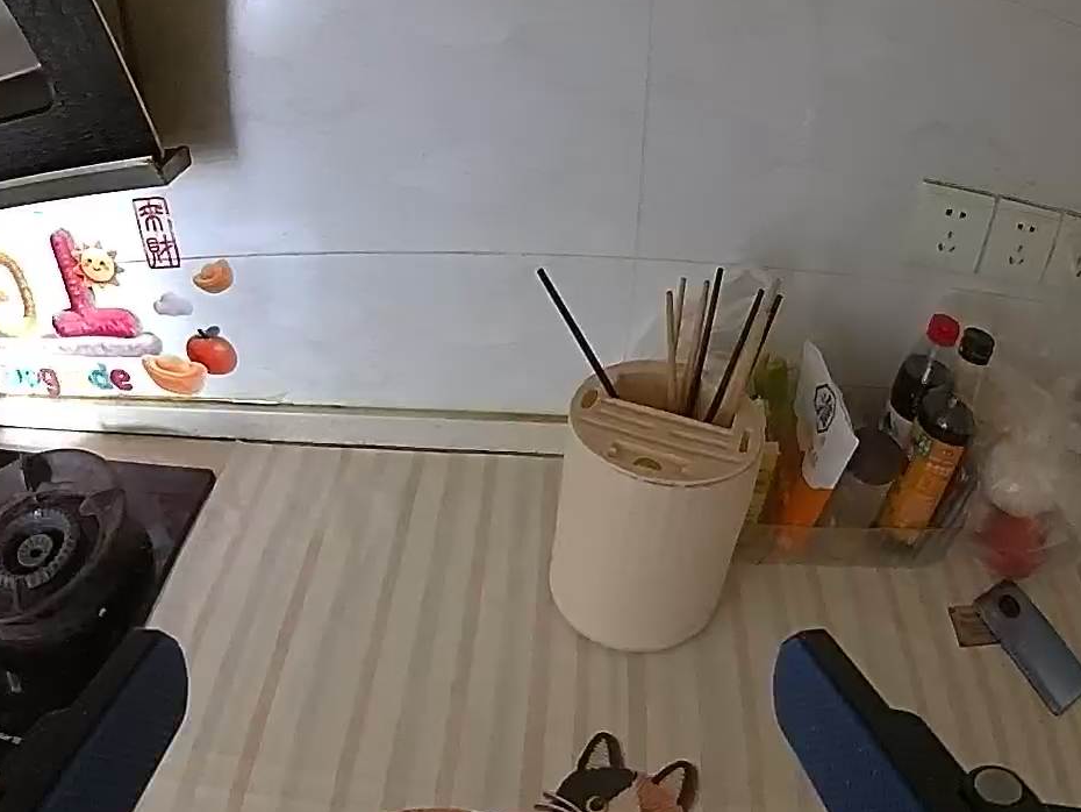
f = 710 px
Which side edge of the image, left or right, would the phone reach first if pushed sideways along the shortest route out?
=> right
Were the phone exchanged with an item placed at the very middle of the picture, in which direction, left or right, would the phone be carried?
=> left
